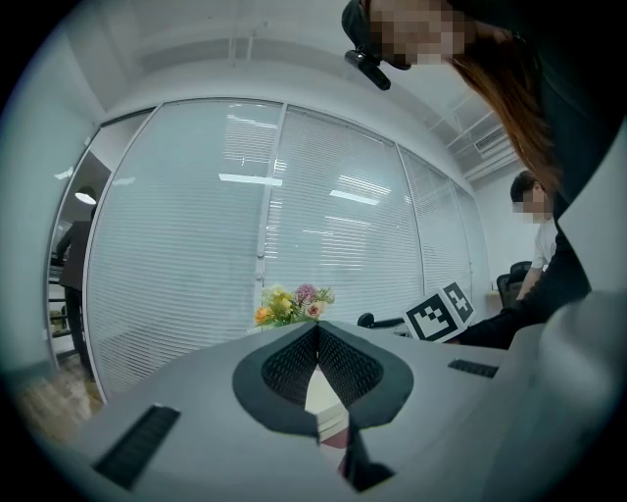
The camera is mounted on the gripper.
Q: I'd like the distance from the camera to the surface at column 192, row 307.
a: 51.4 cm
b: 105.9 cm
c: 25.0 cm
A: a
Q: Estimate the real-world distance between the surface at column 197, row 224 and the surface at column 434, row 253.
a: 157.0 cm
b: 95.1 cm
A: a
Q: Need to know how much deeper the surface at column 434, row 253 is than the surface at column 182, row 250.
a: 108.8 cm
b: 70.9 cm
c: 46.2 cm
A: c
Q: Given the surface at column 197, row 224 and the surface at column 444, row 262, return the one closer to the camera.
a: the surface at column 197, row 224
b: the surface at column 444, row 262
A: a
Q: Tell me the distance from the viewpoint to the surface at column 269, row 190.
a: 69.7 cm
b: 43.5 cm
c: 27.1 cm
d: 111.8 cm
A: a
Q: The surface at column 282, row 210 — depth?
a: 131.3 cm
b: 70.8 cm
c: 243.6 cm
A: b
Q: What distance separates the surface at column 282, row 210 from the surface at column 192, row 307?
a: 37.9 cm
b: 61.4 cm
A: b
